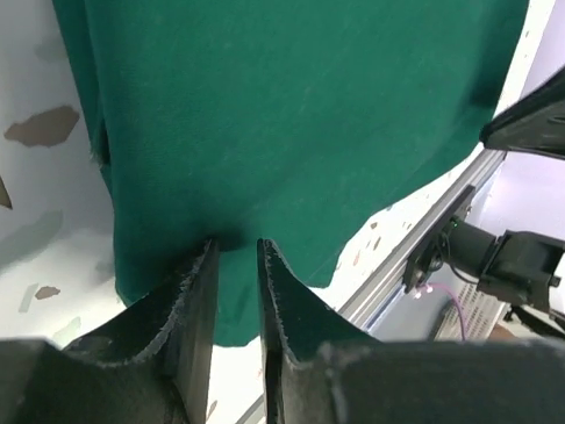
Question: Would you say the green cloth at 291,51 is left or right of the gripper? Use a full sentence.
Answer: The lateral correction needed for the green cloth at 291,51 is to the right.

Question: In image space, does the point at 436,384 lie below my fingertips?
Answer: Yes.

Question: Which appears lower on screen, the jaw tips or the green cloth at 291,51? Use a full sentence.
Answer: The jaw tips are lower in the camera image.

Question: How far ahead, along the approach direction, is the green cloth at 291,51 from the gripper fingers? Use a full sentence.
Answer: Only counting the approach direction, the green cloth at 291,51 is forward of the fingertip plane by 2.4 inches.

